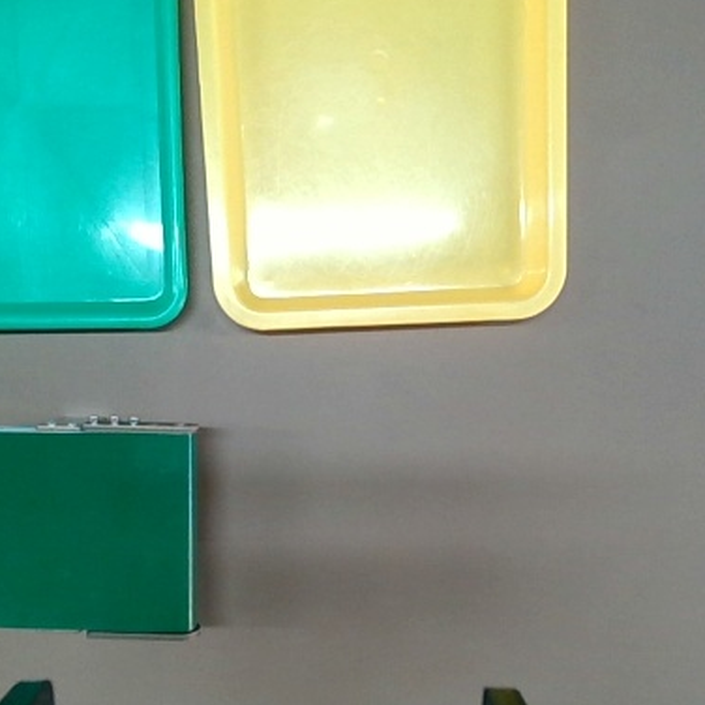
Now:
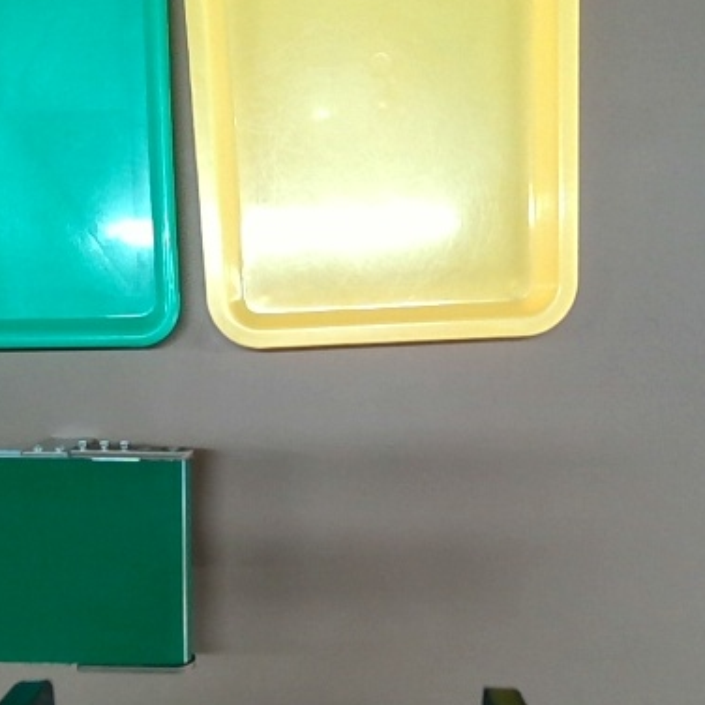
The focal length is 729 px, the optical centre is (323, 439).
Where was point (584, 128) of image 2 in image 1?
[572, 122]
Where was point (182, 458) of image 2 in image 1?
[189, 432]
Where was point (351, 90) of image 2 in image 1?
[351, 86]
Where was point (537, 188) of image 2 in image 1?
[528, 179]
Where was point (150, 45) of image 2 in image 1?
[161, 43]
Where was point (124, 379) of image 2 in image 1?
[134, 361]
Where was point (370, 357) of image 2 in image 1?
[369, 340]
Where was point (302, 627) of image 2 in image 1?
[303, 601]
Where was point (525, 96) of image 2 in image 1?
[517, 92]
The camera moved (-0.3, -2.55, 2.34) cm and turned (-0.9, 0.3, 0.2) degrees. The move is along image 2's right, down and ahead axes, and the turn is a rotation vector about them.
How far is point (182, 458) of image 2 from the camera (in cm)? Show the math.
Same point in image 1: (189, 432)
Lens distortion: small
Without the rotation = (189, 432) rotated by (0.9, -0.3, -0.2) degrees = (185, 421)
Disparity in y = 421 - 458 = -37 px
Pixels from centre = 421 - 439 = -18 px
Depth = (focal length * move down - pixels from centre * move ahead) / disparity = (729 * (-2.55) - (-18) * 2.34) / (-37) = (-1858.95 - (-42.12)) / (-37) = -1816.83 / (-37) = 49.1 cm
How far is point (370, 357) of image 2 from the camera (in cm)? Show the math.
Same point in image 1: (369, 340)
Lens distortion: small
Without the rotation = (369, 340) rotated by (0.9, -0.3, -0.2) degrees = (365, 328)
Disparity in y = 328 - 357 = -29 px
Pixels from centre = 328 - 439 = -111 px
Depth = (focal length * move down - pixels from centre * move ahead) / disparity = (729 * (-2.55) - (-111) * 2.34) / (-29) = (-1858.95 - (-259.74)) / (-29) = -1599.21 / (-29) = 55.1 cm
